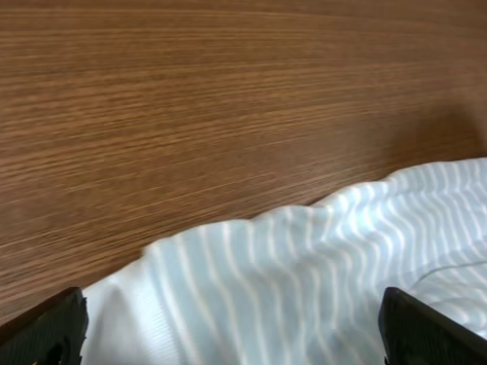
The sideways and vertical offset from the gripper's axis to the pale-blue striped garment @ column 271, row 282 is 1.6 cm to the right and 2.8 cm down.
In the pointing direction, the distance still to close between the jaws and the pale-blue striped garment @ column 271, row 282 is 4.0 cm.
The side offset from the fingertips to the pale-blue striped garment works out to 1.6 cm to the right.
